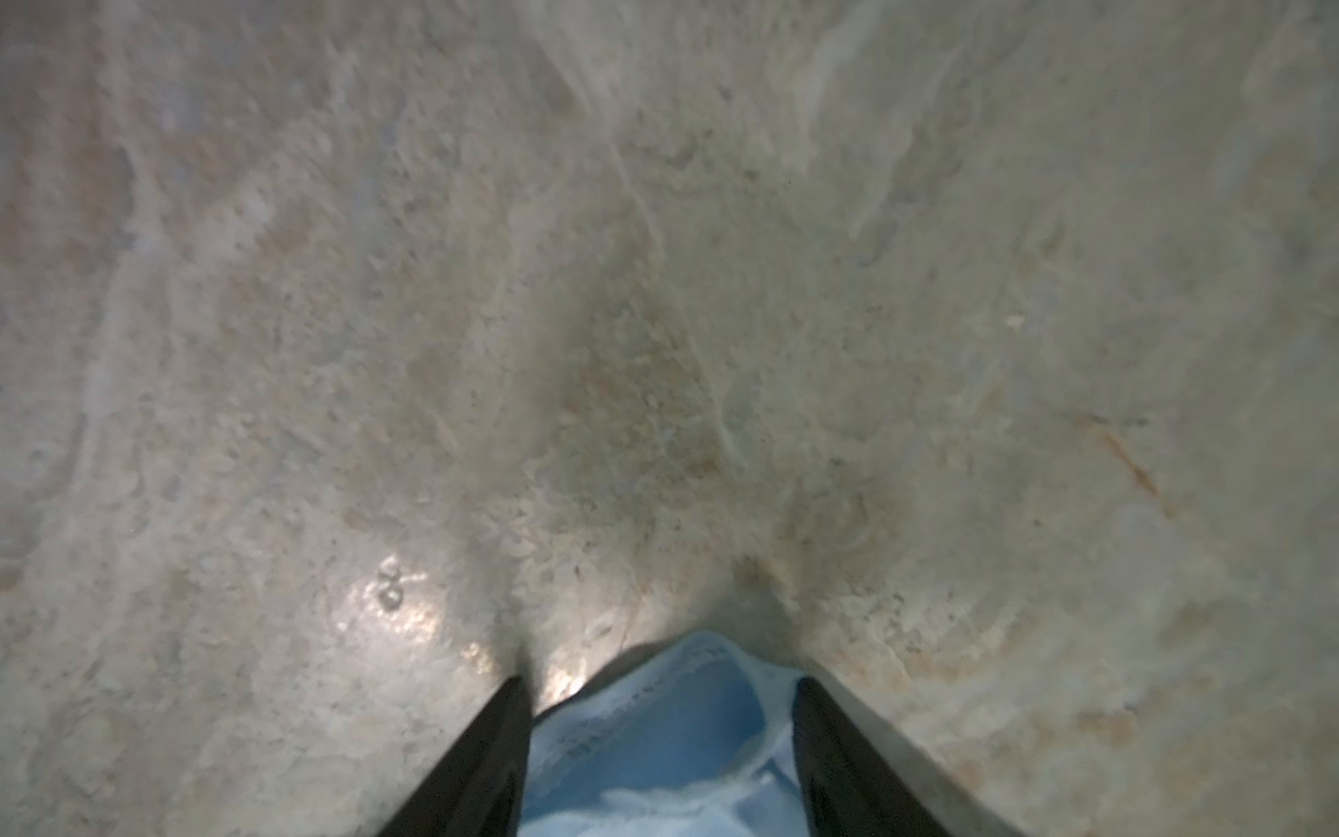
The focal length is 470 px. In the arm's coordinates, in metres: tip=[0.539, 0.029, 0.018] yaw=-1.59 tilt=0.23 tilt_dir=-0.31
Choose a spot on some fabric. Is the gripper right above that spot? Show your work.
Fabric: pixel (662, 757)
Where the gripper would land: (654, 693)
Error right in the picture: about 0.001 m
Error up in the picture: about -0.010 m
Picture right, in the arm's axes = (cos(yaw), sin(yaw)) = (cos(-1.59), sin(-1.59)) = (-0.019, -1.000)
Picture up, in the arm's axes = (-sin(yaw), cos(yaw)) = (1.000, -0.019)
Move = error right * picture right + error up * picture up = 0.001 * (-0.019, -1.000) + (-0.010) * (1.000, -0.019) = (-0.010, -0.001) m
Goal = tip + move = (0.539, 0.029) + (-0.010, -0.001) = (0.529, 0.028) m
Distance to move = sqrt((-0.010)^2 + (-0.001)^2) = 0.010 m
Lined up (within 0.02 m)? 0.010 < 0.02, so yes
